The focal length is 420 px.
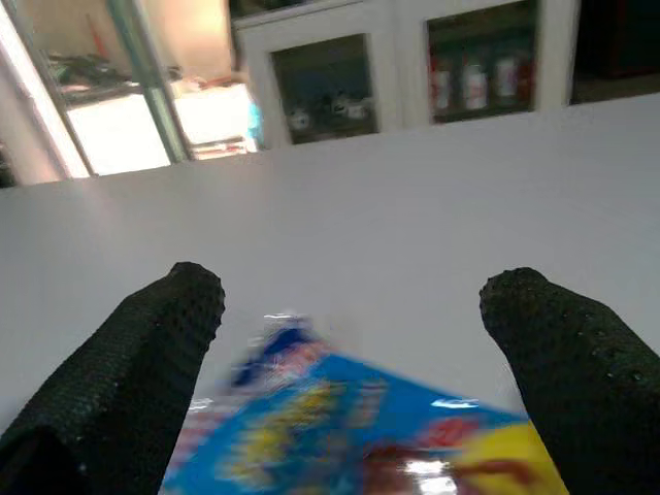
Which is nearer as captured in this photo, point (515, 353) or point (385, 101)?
point (515, 353)

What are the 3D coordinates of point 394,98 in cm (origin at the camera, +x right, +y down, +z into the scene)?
(14.7, -32.3, 92.1)

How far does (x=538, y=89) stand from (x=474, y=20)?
20.0cm

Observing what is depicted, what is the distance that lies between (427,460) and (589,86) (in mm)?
983

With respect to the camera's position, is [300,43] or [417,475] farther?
[300,43]

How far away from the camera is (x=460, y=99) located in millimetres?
925

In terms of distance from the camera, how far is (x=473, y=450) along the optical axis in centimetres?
13.7

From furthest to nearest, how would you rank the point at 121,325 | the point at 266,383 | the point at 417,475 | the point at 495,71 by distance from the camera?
1. the point at 495,71
2. the point at 266,383
3. the point at 417,475
4. the point at 121,325

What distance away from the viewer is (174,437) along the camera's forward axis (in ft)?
0.250

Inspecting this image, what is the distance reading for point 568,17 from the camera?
2.627 feet

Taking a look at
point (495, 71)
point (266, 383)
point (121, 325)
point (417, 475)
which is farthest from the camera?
point (495, 71)

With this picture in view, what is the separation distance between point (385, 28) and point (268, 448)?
88.4 centimetres

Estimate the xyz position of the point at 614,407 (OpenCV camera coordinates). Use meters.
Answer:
(0.043, 0.025, 0.062)

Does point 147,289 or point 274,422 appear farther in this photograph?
point 274,422

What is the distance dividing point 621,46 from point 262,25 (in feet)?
2.442

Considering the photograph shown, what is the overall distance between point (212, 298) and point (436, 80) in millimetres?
931

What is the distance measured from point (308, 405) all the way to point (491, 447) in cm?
6.8

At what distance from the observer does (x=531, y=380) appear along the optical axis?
0.085 metres

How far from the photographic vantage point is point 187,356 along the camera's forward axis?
0.083 metres

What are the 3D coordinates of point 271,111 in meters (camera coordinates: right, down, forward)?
(-0.135, -0.311, 0.977)

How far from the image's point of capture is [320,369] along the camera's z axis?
18.0 centimetres

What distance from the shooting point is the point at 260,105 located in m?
0.971

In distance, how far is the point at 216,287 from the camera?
9.8cm
